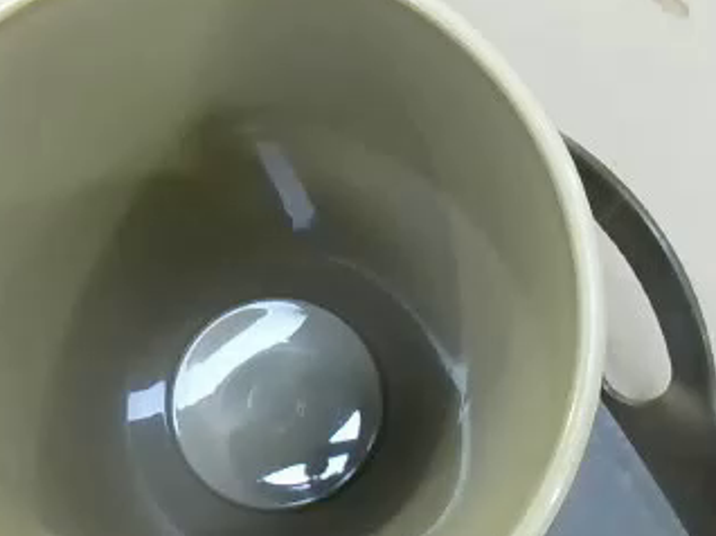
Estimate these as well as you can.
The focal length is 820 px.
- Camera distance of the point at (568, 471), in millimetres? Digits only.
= 76
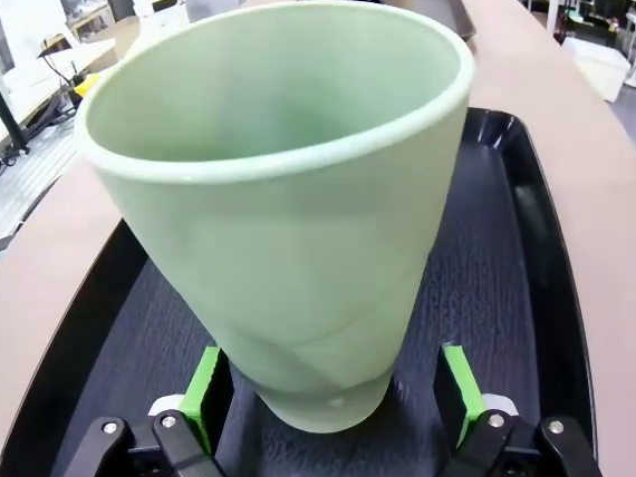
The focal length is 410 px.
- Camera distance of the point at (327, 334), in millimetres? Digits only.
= 98
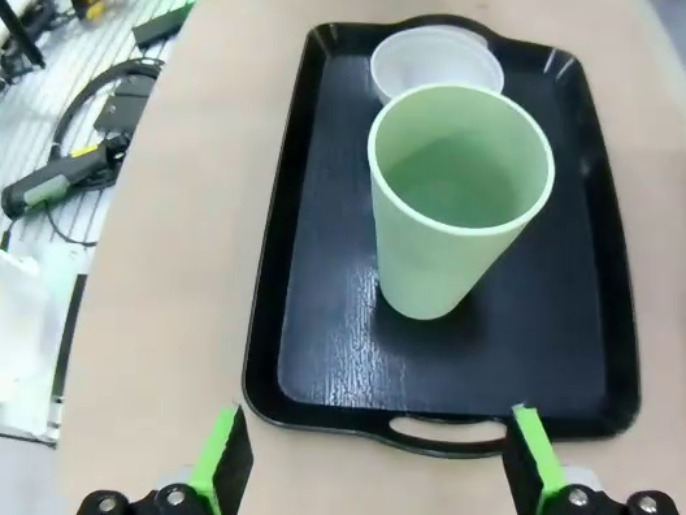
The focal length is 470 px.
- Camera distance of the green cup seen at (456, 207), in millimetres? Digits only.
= 298
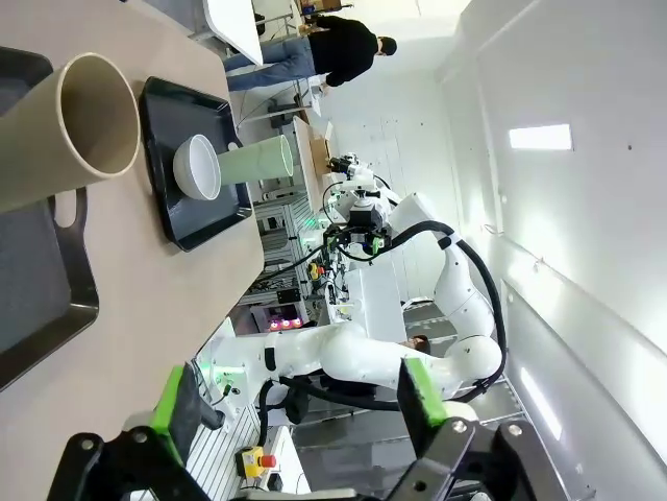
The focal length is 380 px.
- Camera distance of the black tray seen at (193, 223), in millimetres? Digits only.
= 649
